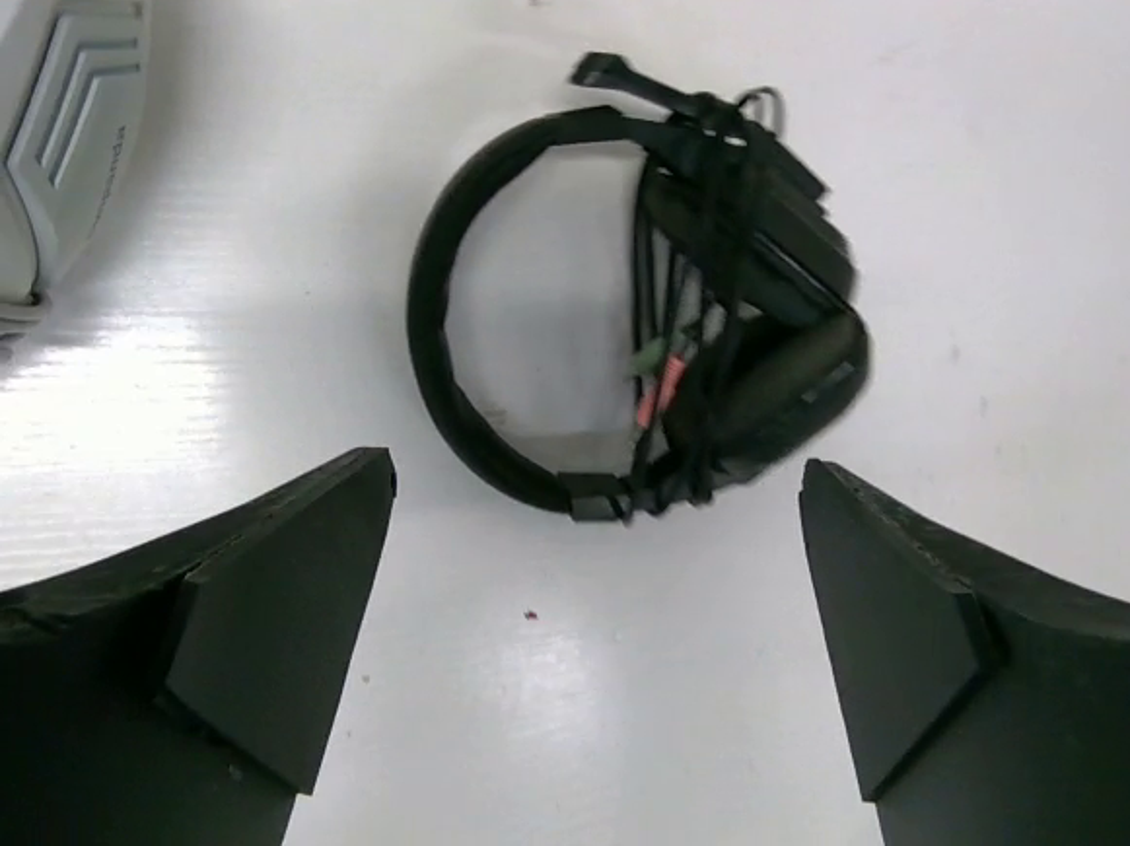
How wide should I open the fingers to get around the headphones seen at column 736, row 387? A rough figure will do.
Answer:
17 centimeters
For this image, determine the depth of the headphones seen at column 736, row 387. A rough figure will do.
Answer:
29 centimeters
